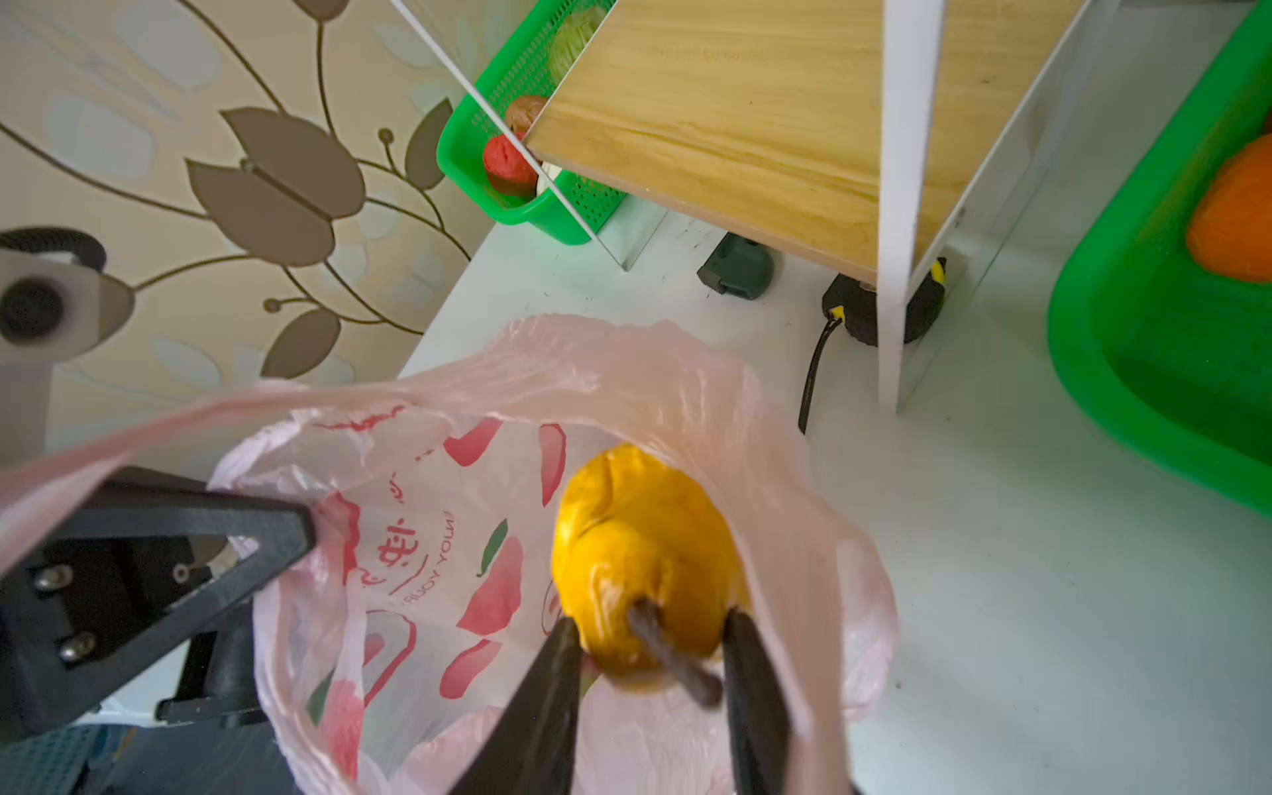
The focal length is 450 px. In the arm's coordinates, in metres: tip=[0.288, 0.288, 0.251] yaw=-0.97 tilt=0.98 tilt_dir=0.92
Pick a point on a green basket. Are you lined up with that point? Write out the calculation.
Green basket: at (1159, 332)
Going straight down, the gripper lands at: (647, 640)
Gap right in the picture ~ 0.221 m
Gap up in the picture ~ 0.141 m
Picture right, in the arm's axes = (cos(yaw), sin(yaw)) = (cos(-0.97), sin(-0.97)) = (0.565, -0.825)
Picture up, in the arm's axes = (-sin(yaw), cos(yaw)) = (0.825, 0.565)
Move = gap right * picture right + gap up * picture up = 0.221 * (0.565, -0.825) + 0.141 * (0.825, 0.565) = (0.241, -0.103) m
Target = tip + move = (0.288, 0.288) + (0.241, -0.103) = (0.529, 0.185) m
Length of the move = sqrt(0.241**2 + (-0.103)**2) = 0.262 m
Lined up (within 0.02 m)? 0.262 >= 0.02, so no
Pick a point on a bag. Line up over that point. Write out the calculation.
Bag: at (404, 625)
Going straight down, the gripper lands at: (647, 640)
Gap right in the picture ~ -0.143 m
Gap up in the picture ~ 0.001 m
Picture right, in the arm's axes = (cos(yaw), sin(yaw)) = (cos(-0.97), sin(-0.97)) = (0.565, -0.825)
Picture up, in the arm's axes = (-sin(yaw), cos(yaw)) = (0.825, 0.565)
Move = gap right * picture right + gap up * picture up = -0.143 * (0.565, -0.825) + 0.001 * (0.825, 0.565) = (-0.080, 0.119) m
Target = tip + move = (0.288, 0.288) + (-0.080, 0.119) = (0.208, 0.407) m
Length of the move = sqrt((-0.080)**2 + 0.119**2) = 0.143 m
Lined up before the move (within 0.02 m)? 0.143 >= 0.02, so no
